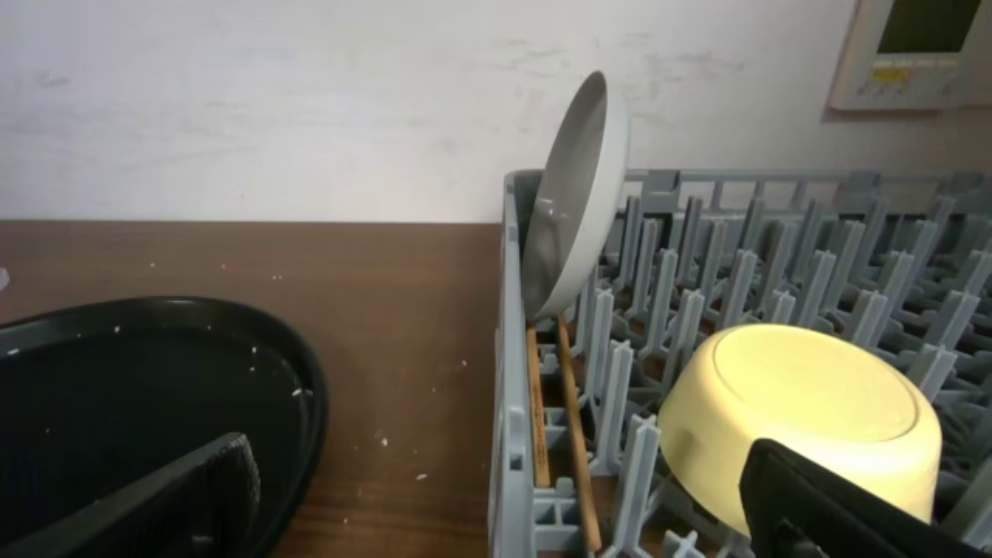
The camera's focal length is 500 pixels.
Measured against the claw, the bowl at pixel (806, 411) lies right.
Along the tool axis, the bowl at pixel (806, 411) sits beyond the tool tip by nine centimetres.
